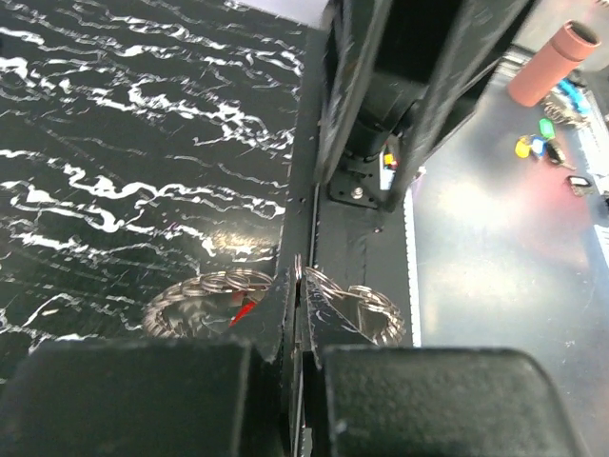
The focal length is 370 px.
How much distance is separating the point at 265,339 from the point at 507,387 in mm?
61

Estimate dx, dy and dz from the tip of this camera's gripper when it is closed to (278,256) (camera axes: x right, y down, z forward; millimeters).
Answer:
(-29, 8, 269)

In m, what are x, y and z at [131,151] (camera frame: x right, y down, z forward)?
(-0.201, -0.092, 0.425)

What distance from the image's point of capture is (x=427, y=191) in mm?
526

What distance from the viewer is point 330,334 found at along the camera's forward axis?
0.275 ft

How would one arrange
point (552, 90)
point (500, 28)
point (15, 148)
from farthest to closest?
1. point (552, 90)
2. point (15, 148)
3. point (500, 28)

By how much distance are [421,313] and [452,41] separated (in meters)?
0.37

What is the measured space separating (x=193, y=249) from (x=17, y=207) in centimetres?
17.4

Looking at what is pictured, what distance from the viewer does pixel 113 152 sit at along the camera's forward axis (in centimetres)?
41.8

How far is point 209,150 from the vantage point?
17.94 inches

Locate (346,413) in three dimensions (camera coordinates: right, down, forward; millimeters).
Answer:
(4, 16, 32)

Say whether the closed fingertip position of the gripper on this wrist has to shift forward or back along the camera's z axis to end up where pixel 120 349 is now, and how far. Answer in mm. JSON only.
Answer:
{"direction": "back", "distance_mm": 115}

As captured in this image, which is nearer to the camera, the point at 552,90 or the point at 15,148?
the point at 15,148

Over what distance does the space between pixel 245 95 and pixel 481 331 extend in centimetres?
43.4

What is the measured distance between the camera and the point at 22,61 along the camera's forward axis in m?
0.44

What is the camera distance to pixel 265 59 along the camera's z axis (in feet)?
1.83

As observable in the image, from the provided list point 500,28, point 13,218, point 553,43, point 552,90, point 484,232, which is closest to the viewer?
point 500,28

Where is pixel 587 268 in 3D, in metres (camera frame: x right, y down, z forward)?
(0.420, 0.054, 0.546)

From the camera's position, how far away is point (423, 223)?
49.7 cm

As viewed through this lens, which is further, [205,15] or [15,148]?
[205,15]

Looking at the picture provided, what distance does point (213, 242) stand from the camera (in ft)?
1.32

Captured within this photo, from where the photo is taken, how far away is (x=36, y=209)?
0.37m

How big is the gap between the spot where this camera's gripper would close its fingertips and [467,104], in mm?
105

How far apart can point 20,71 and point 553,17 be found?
89.1 cm

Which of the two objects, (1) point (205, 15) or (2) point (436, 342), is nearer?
(2) point (436, 342)

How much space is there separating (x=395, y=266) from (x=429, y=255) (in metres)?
0.06

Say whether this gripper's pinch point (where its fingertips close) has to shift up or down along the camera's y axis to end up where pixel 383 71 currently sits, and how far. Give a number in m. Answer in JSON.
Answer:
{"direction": "up", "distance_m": 0.092}
